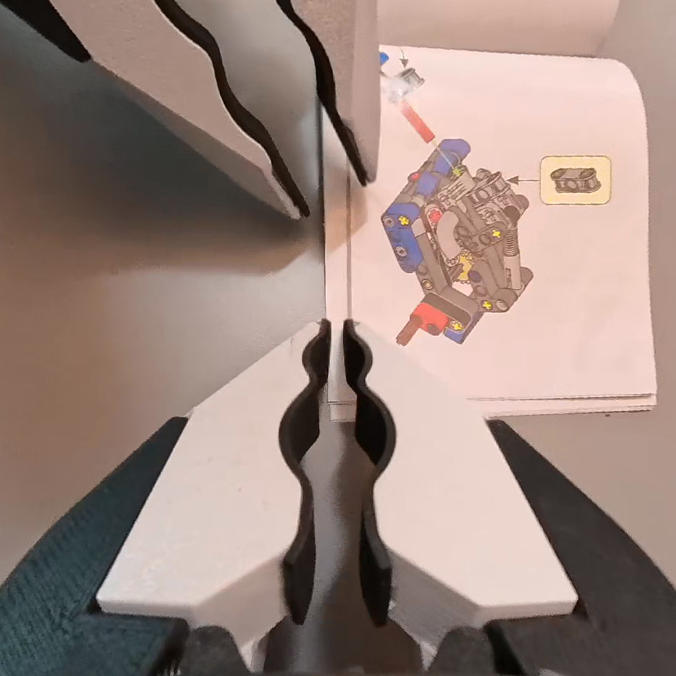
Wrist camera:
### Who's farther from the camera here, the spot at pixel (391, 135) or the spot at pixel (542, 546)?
The spot at pixel (391, 135)

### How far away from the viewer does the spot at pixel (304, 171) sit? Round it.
Around 0.17 meters

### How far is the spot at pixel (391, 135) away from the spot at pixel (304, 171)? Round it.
Around 0.03 meters

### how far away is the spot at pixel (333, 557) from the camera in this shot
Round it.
Around 0.14 meters

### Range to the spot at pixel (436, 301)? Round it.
Around 0.16 meters

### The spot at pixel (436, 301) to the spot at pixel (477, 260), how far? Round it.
Around 0.02 meters

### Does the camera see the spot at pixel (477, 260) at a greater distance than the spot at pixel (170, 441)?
Yes

